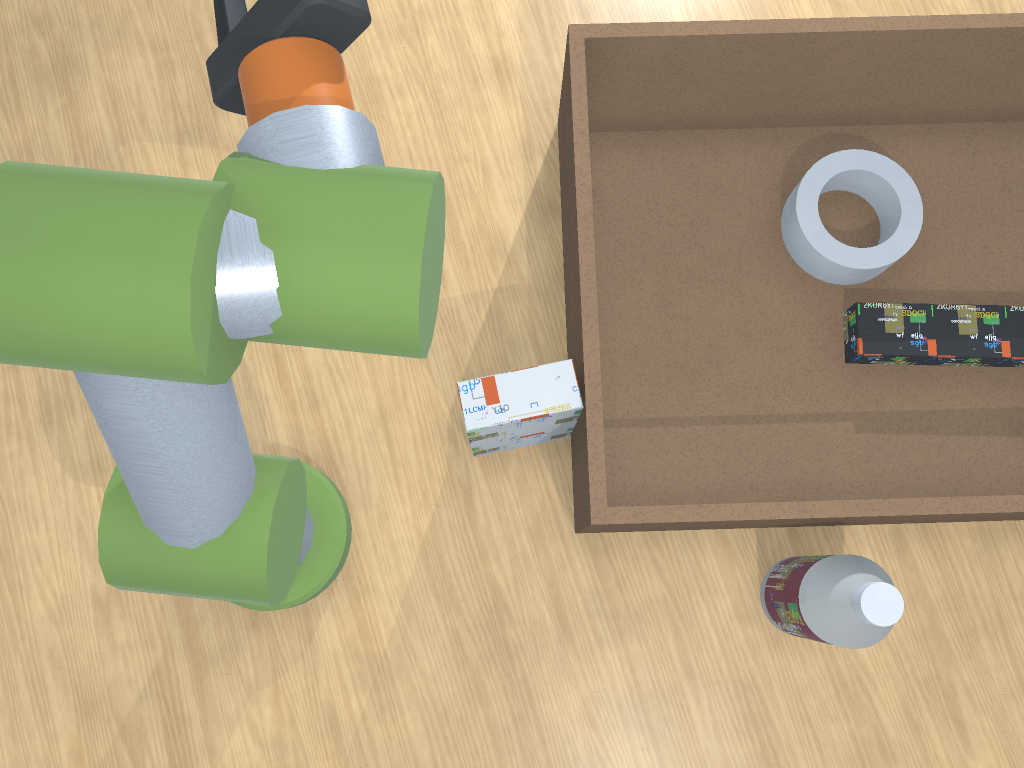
the bottle at column 831, row 599 depth value = 26.8 inches
depth to the box at column 520, row 407 = 27.4 inches
sensor-to-pixel column 666, row 416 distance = 33.8 inches
camera depth of pixel column 827, row 64 = 31.5 inches
pixel column 856, row 242 z-depth = 35.1 inches
